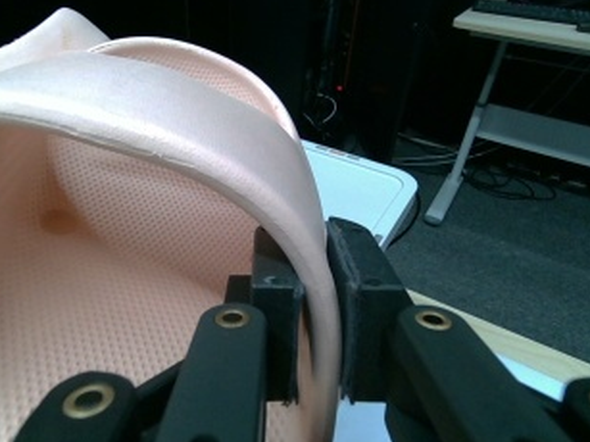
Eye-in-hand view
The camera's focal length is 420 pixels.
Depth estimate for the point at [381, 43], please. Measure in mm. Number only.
1609

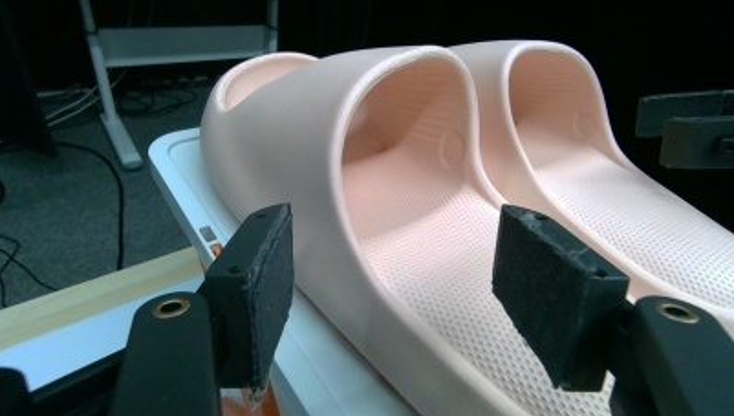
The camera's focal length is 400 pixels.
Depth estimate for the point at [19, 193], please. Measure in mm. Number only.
1306

